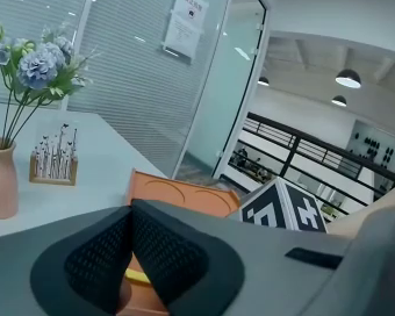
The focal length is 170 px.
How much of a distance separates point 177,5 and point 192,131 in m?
1.060

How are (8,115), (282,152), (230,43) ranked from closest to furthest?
(8,115) < (230,43) < (282,152)

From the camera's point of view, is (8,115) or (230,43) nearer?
(8,115)

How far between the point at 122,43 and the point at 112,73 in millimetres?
186

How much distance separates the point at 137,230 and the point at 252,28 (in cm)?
248.5

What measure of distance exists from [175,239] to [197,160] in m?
2.242

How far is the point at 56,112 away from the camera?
0.622 metres

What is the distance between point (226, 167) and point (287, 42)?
330.6 cm

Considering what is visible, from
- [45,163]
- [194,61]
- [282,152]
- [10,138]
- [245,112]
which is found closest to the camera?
[10,138]

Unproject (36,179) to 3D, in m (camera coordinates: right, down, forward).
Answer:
(-0.323, 0.066, 0.271)

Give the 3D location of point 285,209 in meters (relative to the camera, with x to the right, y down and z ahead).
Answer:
(0.077, 0.046, 0.160)

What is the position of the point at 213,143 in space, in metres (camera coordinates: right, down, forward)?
(0.198, -0.179, 2.292)

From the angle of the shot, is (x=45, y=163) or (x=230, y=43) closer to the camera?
(x=45, y=163)

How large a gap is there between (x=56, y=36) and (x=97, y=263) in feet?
0.929

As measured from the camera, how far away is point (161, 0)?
2.604 ft

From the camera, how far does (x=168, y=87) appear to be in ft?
3.908

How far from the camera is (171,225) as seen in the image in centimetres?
8.0

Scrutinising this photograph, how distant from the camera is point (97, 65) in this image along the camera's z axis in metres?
0.717

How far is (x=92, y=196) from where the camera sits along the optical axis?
0.337 meters

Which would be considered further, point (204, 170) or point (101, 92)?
point (204, 170)

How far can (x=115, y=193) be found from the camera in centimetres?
38.5

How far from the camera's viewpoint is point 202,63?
1347 millimetres

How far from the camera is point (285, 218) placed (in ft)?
0.511
